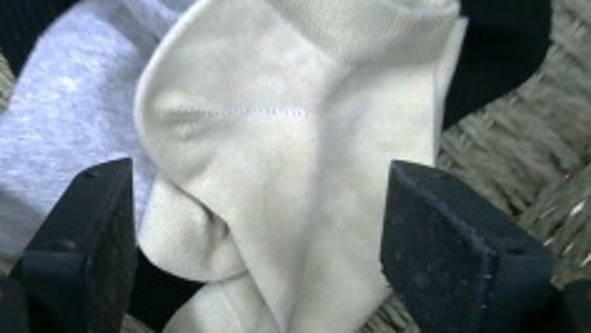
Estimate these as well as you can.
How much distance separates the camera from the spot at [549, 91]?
That's 19.9cm.

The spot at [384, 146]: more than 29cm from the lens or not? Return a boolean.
False

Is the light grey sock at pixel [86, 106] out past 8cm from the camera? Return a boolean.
True

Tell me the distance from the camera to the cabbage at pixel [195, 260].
This photo doesn't show any cabbage.

